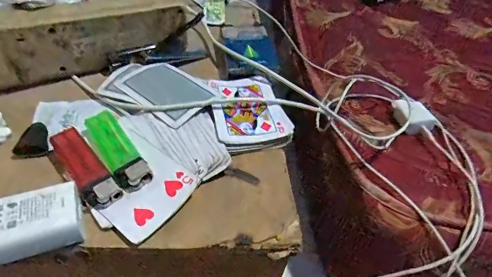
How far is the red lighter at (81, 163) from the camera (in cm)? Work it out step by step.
Endpoints: (63, 130), (107, 205)
Real size ≈ 6.4 cm
Size in the image = sqrt((107 - 63)^2 + (205 - 130)^2) = 87 px
Focal length ≈ 350 px
Distance from the camera = focal length * real size / size in the image = 350 * 6.4 / 87 = 25.7 cm
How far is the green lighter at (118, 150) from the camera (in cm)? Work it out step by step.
Endpoints: (92, 116), (140, 187)
Real size ≈ 6.7 cm
Size in the image = sqrt((140 - 92)^2 + (187 - 116)^2) = 86 px
Distance from the camera = focal length * real size / size in the image = 350 * 6.7 / 86 = 27.3 cm
